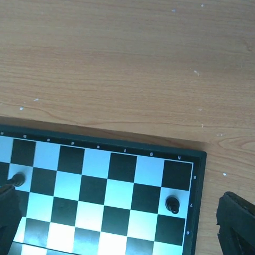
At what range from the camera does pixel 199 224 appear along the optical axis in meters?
0.253

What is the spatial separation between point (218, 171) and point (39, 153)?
0.220 metres

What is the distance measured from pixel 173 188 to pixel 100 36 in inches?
8.28

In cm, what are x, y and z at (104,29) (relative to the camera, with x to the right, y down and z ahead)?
(-3.0, -12.9, 27.0)

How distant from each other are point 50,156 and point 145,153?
0.116 metres

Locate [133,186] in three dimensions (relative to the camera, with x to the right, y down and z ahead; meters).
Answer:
(0.006, 0.068, 0.244)

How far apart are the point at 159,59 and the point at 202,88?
0.209 ft

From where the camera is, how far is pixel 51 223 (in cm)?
24.8

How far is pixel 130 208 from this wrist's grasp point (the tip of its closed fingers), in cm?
16.0

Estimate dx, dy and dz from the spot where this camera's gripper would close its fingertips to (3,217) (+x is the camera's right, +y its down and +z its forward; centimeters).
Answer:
(-4.5, 0.2, -1.6)

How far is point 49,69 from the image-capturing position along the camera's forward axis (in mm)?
274

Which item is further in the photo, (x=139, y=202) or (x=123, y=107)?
(x=123, y=107)

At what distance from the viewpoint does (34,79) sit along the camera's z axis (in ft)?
0.900

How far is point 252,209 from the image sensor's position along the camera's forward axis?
7.5cm

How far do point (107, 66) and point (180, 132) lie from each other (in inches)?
4.90

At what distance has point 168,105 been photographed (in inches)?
10.28

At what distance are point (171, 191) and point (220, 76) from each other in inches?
5.95

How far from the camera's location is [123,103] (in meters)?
0.265

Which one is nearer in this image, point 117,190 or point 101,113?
point 117,190

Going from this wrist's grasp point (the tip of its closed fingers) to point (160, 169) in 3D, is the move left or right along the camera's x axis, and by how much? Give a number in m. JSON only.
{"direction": "right", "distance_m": 0.041}

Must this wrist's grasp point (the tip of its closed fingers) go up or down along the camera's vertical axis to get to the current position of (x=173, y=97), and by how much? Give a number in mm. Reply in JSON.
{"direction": "up", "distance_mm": 71}

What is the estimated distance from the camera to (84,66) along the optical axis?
270 millimetres

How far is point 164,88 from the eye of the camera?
262mm

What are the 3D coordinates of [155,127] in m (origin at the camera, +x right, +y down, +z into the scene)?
(0.035, 0.000, 0.261)

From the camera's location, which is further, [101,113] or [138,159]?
[101,113]
